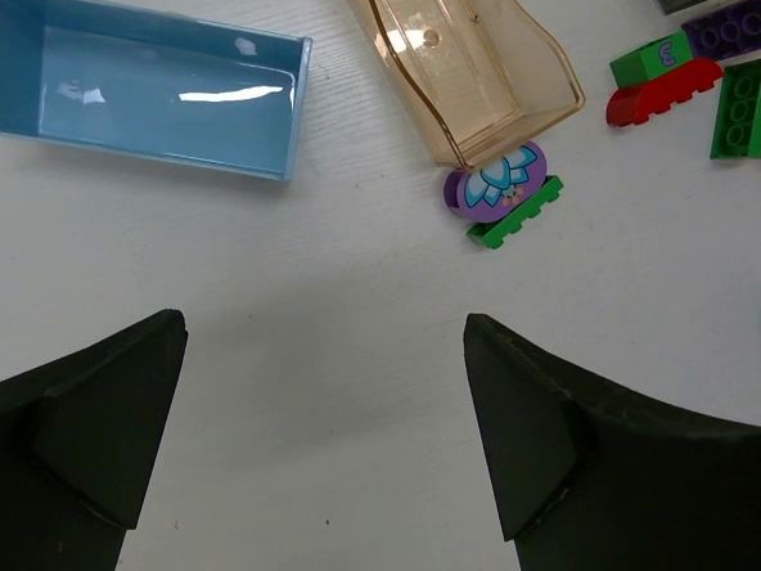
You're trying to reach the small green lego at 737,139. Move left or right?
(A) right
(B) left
A
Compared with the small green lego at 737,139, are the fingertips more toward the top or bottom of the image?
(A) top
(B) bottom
B
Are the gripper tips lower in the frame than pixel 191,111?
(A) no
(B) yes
B
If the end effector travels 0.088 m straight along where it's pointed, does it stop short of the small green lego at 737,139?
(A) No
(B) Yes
B
